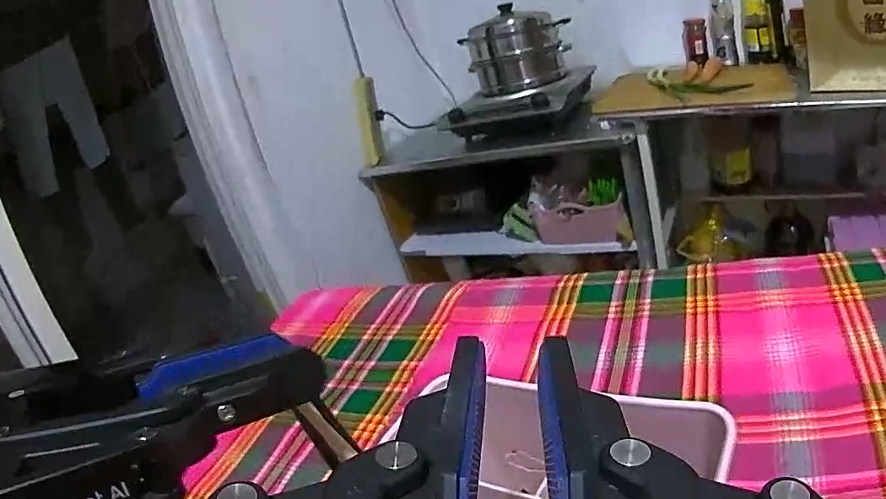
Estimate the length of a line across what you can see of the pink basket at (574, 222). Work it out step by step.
Real span ≈ 21.6 cm
Edge pixels: (536, 227), (625, 220)
Span in pixels = √((625 - 536)² + (227 - 220)²) = 89 px
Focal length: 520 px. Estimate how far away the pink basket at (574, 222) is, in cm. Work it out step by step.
Depth = focal length · real span / span in pixels = 520 · 21.6 / 89 = 126.2 cm
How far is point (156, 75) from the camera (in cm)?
236.2
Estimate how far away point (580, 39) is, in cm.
144.4
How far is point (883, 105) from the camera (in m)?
0.78
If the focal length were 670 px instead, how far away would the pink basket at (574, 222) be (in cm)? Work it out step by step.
Depth = focal length · real span / span in pixels = 670 · 21.6 / 89 = 162.6 cm
